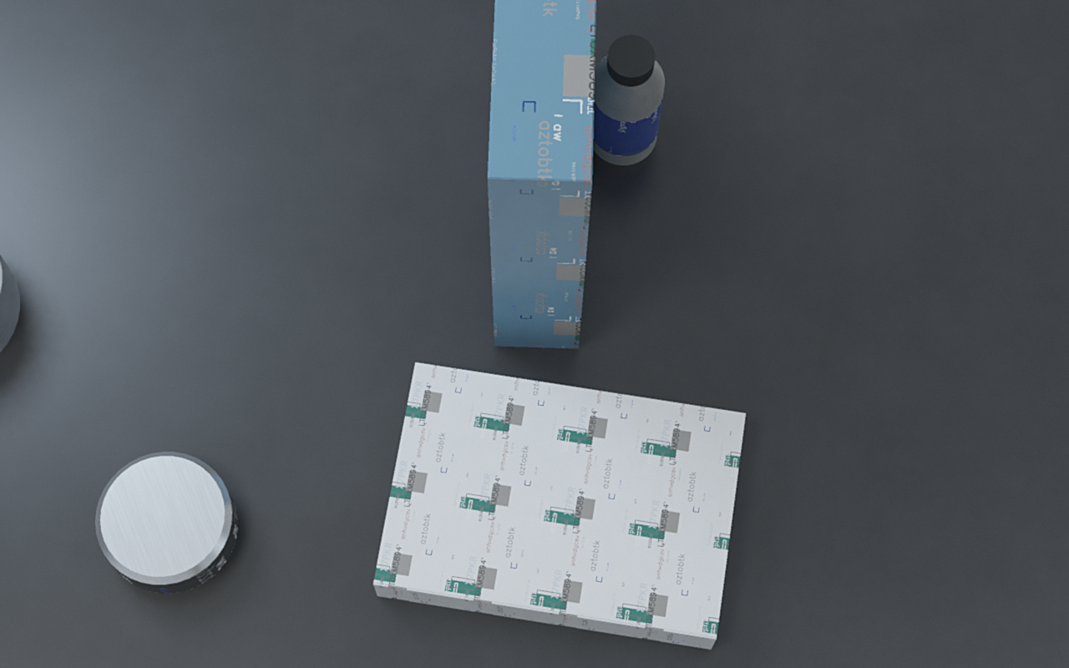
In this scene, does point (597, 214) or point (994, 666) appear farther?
point (597, 214)

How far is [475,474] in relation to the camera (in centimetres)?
123.4

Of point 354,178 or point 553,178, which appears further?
point 354,178

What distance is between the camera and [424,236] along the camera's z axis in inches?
52.17

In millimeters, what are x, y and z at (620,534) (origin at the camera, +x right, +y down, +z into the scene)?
(53, 124, 1222)

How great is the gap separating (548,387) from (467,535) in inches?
4.29

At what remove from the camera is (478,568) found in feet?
3.98

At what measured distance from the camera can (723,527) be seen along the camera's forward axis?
1.22 m

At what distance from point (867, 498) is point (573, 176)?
1.154ft

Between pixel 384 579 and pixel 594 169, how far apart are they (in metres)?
0.32

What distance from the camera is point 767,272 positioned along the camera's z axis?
4.324 ft

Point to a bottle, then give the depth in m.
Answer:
(627, 101), 1.260 m

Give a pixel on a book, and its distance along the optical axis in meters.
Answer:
(561, 506), 1.227 meters

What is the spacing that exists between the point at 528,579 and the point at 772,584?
0.16 meters

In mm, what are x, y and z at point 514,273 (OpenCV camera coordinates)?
(-12, -36, 1172)

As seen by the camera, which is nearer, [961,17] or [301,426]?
[301,426]

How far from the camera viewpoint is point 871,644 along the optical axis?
123.6cm

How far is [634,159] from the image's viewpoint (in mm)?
1336

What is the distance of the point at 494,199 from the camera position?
1067 millimetres
